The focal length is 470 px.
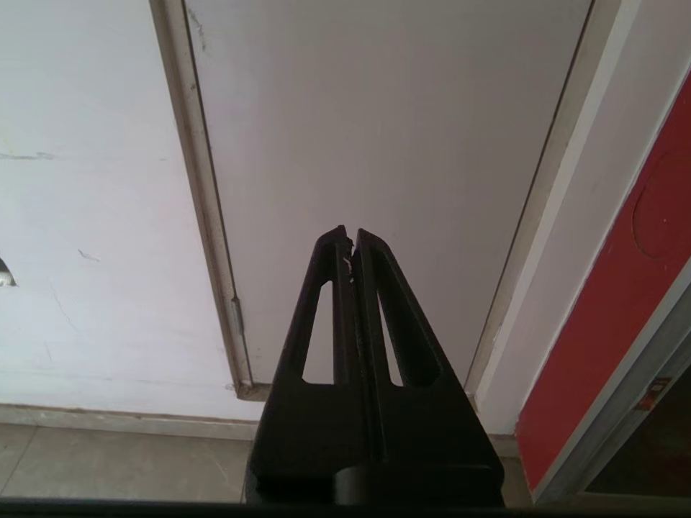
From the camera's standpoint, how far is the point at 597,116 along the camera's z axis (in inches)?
25.36

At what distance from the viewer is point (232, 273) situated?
88.8 cm

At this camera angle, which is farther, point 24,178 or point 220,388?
point 220,388

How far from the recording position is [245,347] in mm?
1037

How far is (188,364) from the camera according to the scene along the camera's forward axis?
103.2cm

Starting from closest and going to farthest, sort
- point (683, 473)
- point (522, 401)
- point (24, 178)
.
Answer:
point (24, 178)
point (683, 473)
point (522, 401)

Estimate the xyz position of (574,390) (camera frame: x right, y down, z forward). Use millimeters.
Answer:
(397, 230, 844)

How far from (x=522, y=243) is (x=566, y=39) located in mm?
326

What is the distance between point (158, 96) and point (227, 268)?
35.1cm

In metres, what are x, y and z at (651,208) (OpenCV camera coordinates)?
(0.410, -0.068, 0.660)

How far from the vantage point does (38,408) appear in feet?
3.876

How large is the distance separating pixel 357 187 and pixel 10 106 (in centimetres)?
52.9

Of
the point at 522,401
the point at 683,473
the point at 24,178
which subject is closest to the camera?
the point at 24,178

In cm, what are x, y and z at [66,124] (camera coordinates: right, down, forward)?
(-41.3, -19.9, 65.6)

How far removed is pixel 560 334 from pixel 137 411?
3.333 ft

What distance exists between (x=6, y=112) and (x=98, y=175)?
0.149 m

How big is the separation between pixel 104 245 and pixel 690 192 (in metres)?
0.876

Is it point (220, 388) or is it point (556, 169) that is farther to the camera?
point (220, 388)

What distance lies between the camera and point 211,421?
1178 mm

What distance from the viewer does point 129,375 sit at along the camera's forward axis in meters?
1.067

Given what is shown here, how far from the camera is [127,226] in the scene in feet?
2.555

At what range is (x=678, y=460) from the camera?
0.859m

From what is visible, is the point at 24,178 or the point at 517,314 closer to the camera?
the point at 24,178
